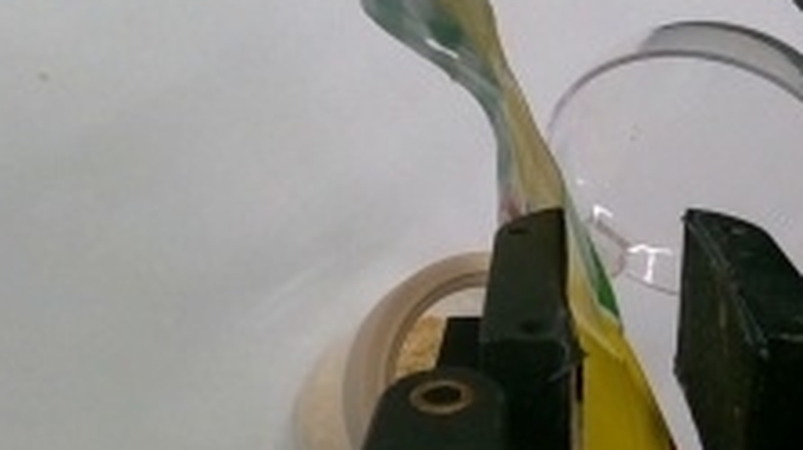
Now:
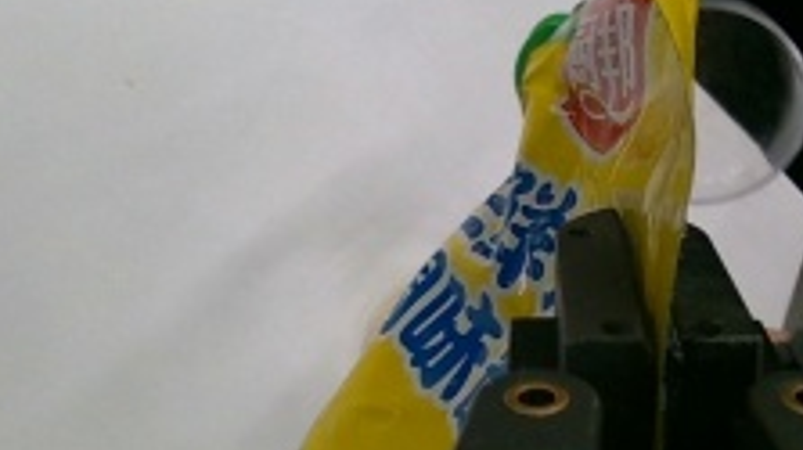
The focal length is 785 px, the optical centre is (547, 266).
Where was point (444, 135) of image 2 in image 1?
[449, 120]
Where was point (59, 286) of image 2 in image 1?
out of view
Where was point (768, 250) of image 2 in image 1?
out of view
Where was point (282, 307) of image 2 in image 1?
[200, 356]
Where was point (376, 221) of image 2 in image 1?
[338, 240]
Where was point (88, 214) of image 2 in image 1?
out of view
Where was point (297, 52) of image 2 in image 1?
[266, 20]
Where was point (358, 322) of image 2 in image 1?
[295, 371]
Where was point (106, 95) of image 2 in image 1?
[10, 94]
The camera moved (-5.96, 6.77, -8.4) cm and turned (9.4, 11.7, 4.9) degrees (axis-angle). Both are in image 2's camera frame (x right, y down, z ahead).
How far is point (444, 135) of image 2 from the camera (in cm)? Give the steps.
Same point in image 1: (449, 120)
Lens distortion: small
With the camera's turn undone = (449, 120) rotated by (-9.4, -11.7, -4.9) degrees = (275, 263)
Disparity in x = 275 - 444 = -169 px
Pixels from centre = 275 - 547 = -272 px
Depth = (focal length * move right - pixels from centre * move ahead) / disparity = (785 * (-5.96) - (-272) * (-8.4)) / (-169) = (-4678.6 - 2284.8) / (-169) = -6963.4 / (-169) = 41.2 cm
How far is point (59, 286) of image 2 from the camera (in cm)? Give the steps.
Same point in image 1: out of view, so can't triangulate
Depth: about 26.7 cm
